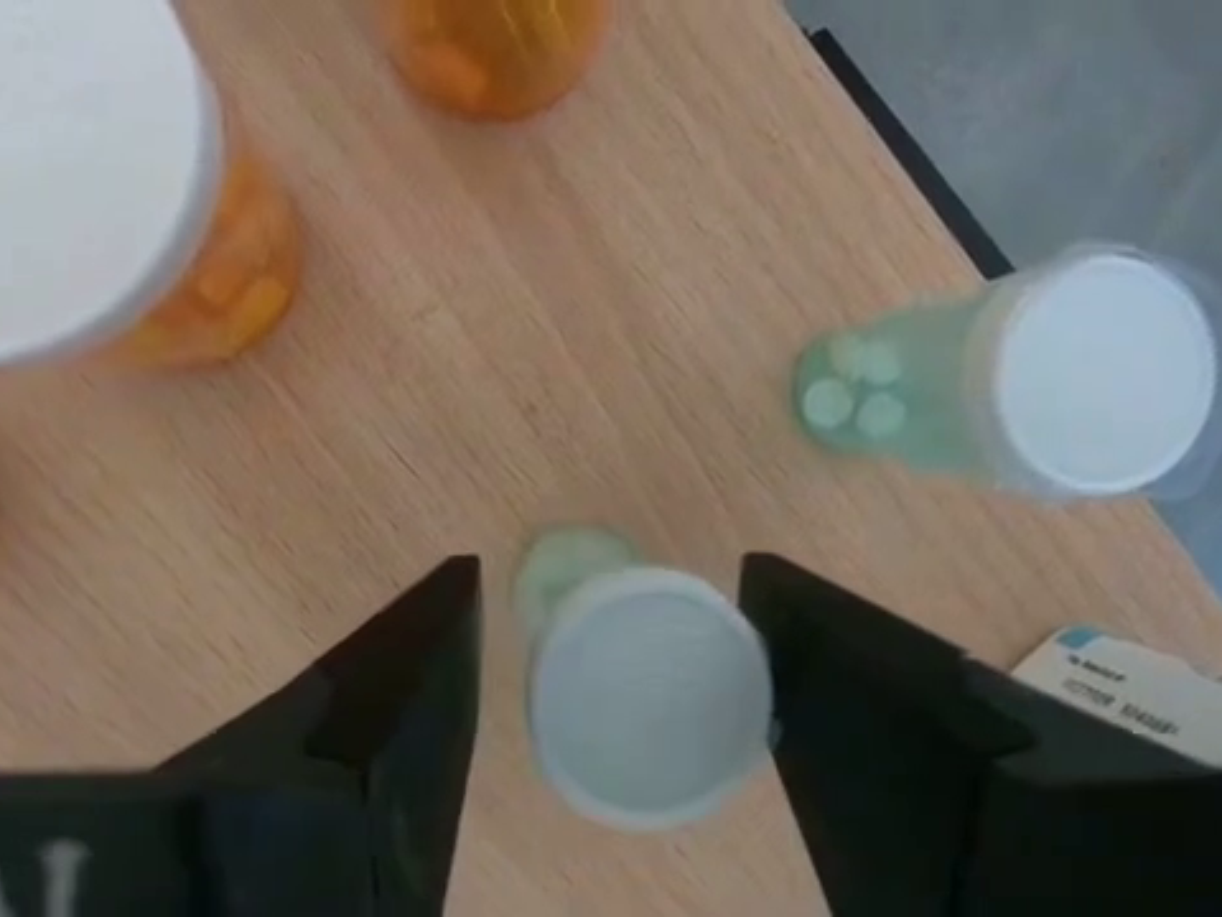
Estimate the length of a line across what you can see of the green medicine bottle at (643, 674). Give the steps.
True span ≈ 2.5 cm
Opposite edges: (525, 688), (768, 660)
Span in pixels = √((768 - 525)² + (688 - 660)²) = 245 px
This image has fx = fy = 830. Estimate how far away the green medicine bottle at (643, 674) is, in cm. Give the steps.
Depth = focal length · true span / span in pixels = 830 · 2.5 / 245 = 8.5 cm
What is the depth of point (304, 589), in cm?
14.2
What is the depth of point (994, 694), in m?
0.067
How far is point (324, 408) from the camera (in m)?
0.142
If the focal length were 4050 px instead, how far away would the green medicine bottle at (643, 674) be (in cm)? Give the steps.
Depth = focal length · true span / span in pixels = 4050 · 2.5 / 245 = 41.3 cm
